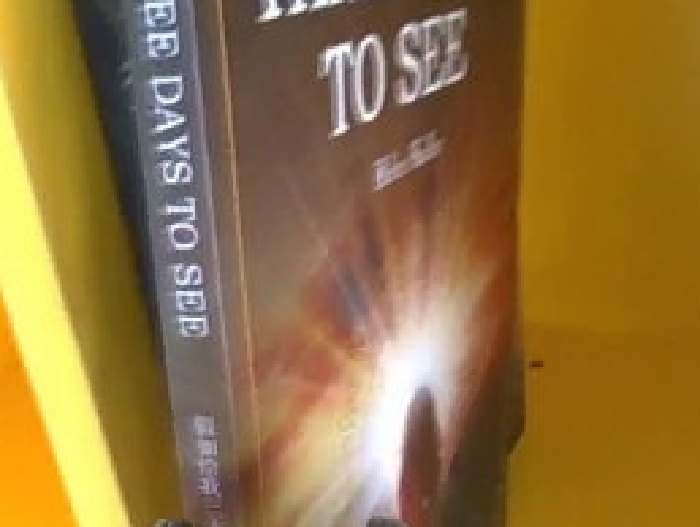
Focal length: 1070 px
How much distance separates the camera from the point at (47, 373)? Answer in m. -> 0.172 m
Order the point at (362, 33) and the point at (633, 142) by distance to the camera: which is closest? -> the point at (362, 33)
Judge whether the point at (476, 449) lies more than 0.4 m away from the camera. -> no
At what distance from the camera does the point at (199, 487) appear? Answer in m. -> 0.160 m
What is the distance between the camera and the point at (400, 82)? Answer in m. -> 0.193 m
